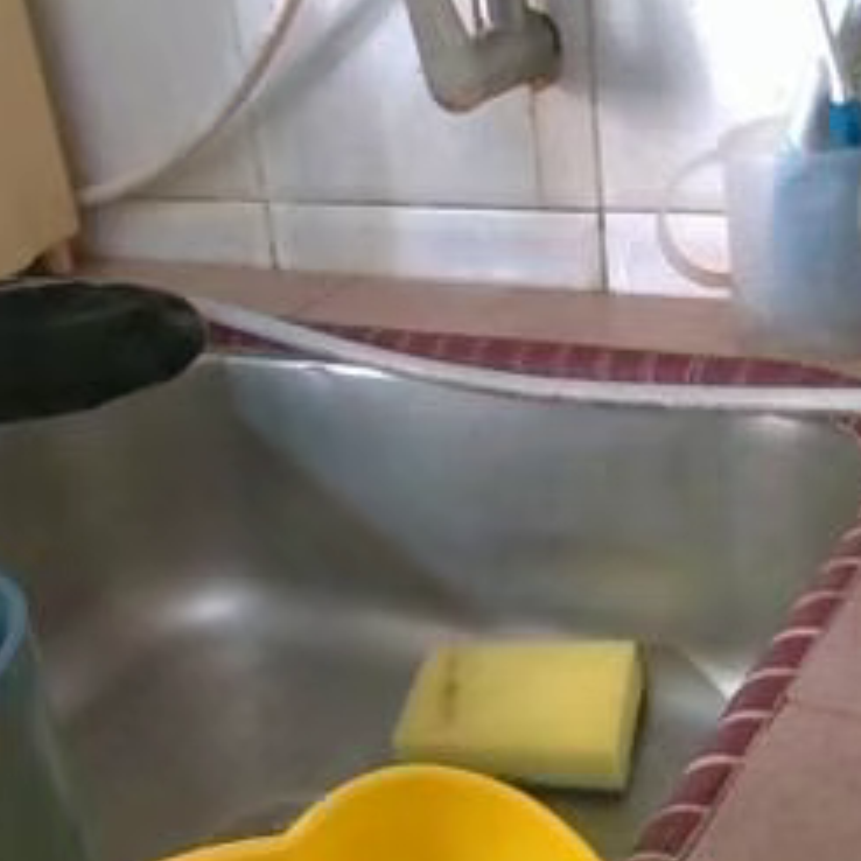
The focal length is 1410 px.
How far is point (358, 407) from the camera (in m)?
0.638
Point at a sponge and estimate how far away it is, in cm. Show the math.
Pixel: (540, 712)
Edge pixels: (404, 715), (635, 715)
Size in the image = 635 − 404 = 231 px
Physical size ≈ 9.7 cm
Depth = focal length × physical size / size in the image = 1410 × 9.7 / 231 = 59.2 cm
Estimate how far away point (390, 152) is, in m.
0.678
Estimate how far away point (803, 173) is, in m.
0.497
